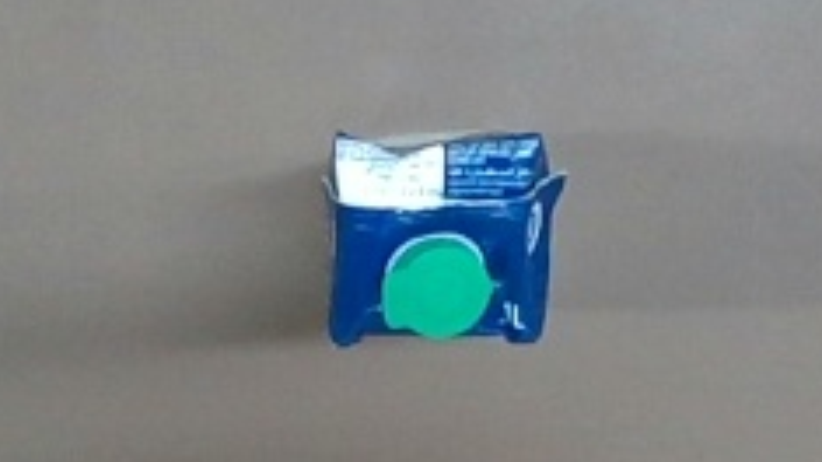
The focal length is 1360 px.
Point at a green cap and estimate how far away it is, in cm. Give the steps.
Position in the image: (435, 292)
Endpoints: (383, 287), (491, 287)
Apparent size = 491 - 383 = 108 px
Physical size ~ 3.4 cm
Distance = focal length * physical size / apparent size = 1360 * 3.4 / 108 = 42.8 cm
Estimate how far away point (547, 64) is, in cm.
61.5
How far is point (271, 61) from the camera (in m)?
0.61
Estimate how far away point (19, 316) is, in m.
0.64
